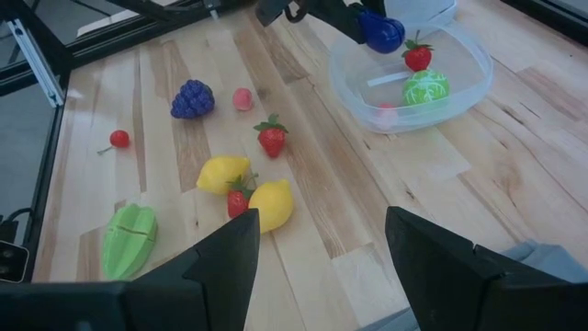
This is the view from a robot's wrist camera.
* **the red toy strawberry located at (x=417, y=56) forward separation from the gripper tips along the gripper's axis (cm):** 30.6
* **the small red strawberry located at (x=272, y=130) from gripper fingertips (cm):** 25.7
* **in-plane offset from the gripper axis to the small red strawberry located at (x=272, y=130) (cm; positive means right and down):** -3.8, +2.8
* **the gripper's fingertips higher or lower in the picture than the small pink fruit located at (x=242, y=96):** lower
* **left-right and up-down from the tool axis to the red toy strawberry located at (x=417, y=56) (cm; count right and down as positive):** +14.3, -5.5
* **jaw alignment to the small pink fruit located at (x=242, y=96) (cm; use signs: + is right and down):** -8.5, -0.2
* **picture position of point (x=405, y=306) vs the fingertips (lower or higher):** lower
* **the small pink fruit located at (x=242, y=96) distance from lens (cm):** 41.6
